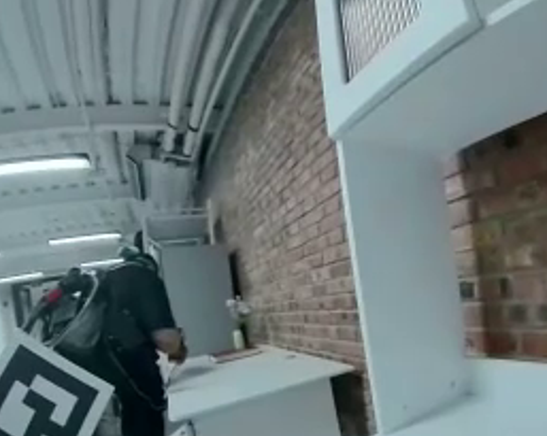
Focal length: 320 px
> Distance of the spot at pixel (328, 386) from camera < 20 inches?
Nope
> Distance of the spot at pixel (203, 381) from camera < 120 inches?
Yep
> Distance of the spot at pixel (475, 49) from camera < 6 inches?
Nope
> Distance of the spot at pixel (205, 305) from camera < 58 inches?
Nope
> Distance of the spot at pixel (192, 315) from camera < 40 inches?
Nope
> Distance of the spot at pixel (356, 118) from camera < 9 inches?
Nope
